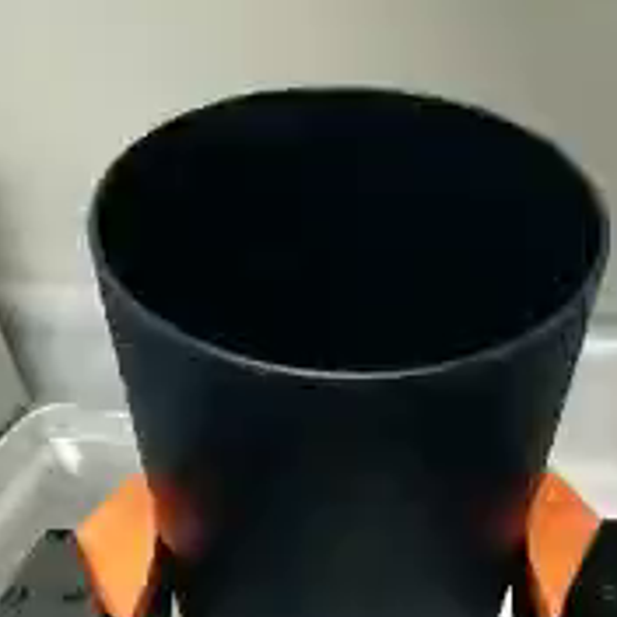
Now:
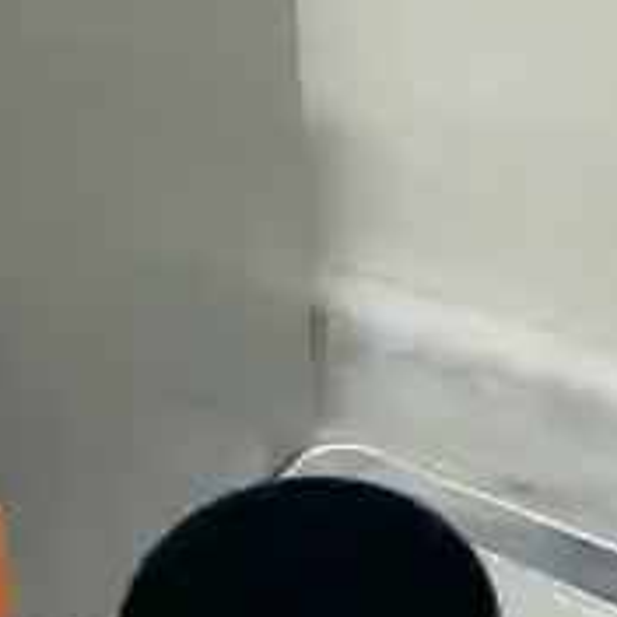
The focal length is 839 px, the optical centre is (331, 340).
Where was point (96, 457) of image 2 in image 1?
out of view
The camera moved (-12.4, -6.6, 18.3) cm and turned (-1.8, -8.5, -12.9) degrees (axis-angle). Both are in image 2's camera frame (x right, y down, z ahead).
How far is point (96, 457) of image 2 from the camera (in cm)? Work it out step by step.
In image 1: out of view, so can't triangulate
Depth: about 31.2 cm
